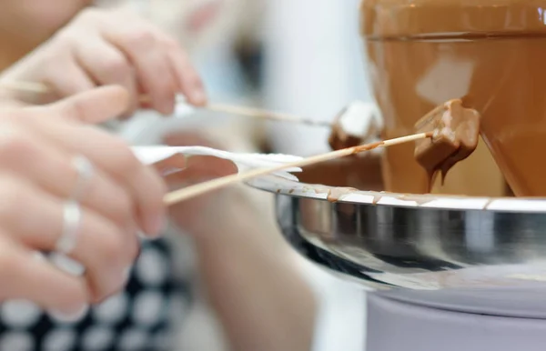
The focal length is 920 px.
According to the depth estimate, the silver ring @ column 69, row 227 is 14.9 inches from the camera.
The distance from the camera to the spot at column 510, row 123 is 16.1 inches.
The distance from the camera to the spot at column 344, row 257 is 15.8 inches.
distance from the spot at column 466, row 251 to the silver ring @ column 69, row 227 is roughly 6.3 inches
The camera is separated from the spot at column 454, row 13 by 15.8 inches.
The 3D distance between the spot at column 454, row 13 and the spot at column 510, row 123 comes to 2.2 inches.
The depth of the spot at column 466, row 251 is 14.2 inches.
